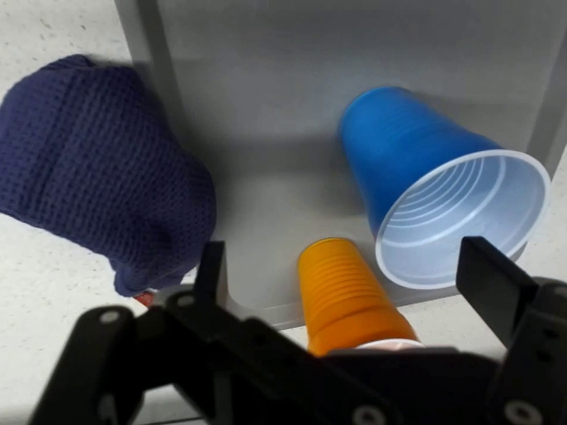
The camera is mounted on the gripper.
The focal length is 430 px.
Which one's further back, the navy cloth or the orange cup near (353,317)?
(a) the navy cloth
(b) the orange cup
(b) the orange cup
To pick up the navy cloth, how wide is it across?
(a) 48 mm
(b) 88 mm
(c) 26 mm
(b) 88 mm
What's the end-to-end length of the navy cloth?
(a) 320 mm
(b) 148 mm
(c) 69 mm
(b) 148 mm
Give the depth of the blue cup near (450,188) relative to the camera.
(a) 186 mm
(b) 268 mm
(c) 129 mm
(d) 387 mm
(b) 268 mm
